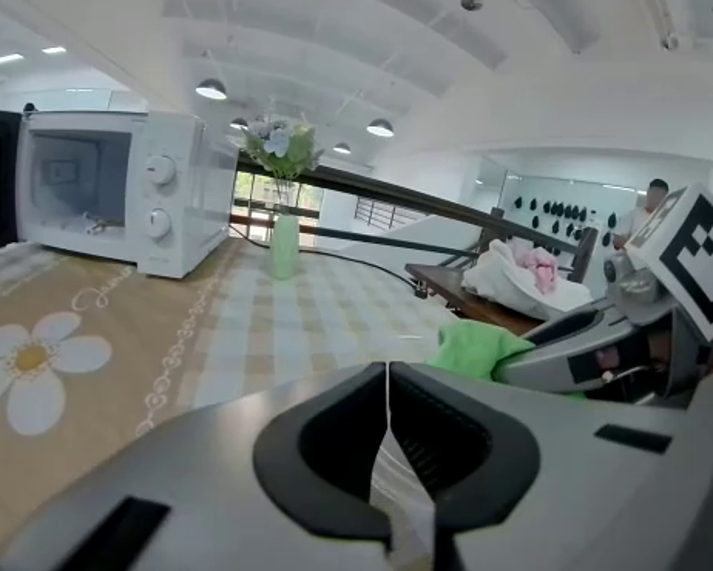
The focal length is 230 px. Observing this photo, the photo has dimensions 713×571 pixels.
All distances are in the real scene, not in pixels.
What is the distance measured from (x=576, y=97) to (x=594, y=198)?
206.8 centimetres

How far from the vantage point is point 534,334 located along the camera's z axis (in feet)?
0.553

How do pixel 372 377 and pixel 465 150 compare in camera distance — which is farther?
pixel 465 150

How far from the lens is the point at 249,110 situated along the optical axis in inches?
184.21

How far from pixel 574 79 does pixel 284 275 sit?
3708 millimetres

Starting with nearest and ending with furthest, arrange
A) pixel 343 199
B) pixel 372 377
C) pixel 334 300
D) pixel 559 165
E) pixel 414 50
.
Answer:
pixel 372 377 → pixel 334 300 → pixel 414 50 → pixel 559 165 → pixel 343 199

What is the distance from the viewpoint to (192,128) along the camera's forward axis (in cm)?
24.5

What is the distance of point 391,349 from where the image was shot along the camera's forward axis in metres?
0.319

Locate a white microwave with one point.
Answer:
[125,193]

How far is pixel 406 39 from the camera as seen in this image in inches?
91.29

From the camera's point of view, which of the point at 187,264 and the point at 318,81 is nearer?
the point at 187,264

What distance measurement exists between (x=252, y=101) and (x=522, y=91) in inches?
228.99

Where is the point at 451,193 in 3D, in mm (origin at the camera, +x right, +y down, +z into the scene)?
(1790, -1727, 3953)

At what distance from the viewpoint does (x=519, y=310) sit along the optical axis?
21.83 inches

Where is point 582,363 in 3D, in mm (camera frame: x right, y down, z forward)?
(133, 53, 103)

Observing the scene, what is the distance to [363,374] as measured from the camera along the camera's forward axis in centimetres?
9.9

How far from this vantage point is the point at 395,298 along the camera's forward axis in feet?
1.618

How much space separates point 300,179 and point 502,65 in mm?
4107
